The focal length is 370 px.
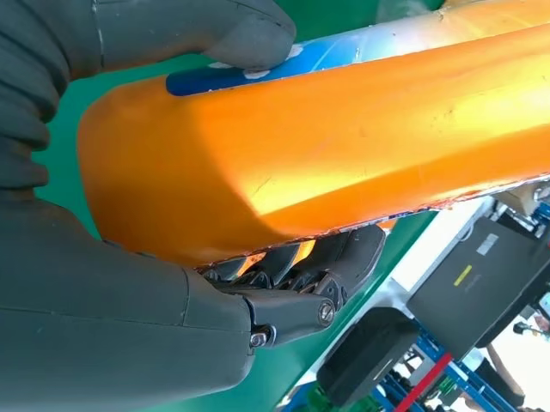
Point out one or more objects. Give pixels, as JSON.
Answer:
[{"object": "bottle", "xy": [383, 138]}]

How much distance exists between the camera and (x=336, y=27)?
1.119 ft

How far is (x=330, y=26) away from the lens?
0.337 m

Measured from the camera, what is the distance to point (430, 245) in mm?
768

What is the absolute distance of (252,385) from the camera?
2.181ft

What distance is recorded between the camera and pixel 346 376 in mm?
851
